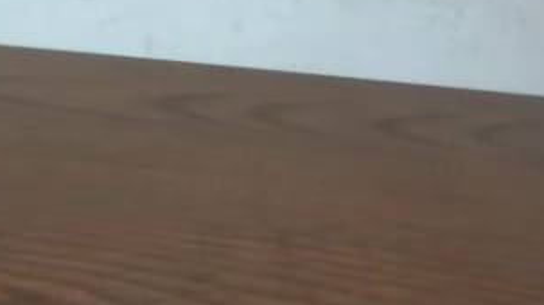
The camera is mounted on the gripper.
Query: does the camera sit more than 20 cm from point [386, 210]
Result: yes
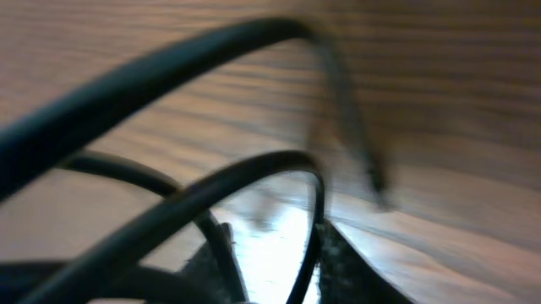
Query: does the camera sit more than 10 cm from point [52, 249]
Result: yes
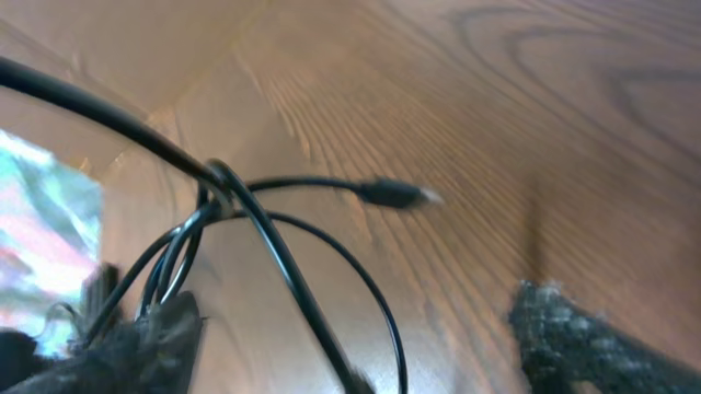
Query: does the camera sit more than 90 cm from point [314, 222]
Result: no
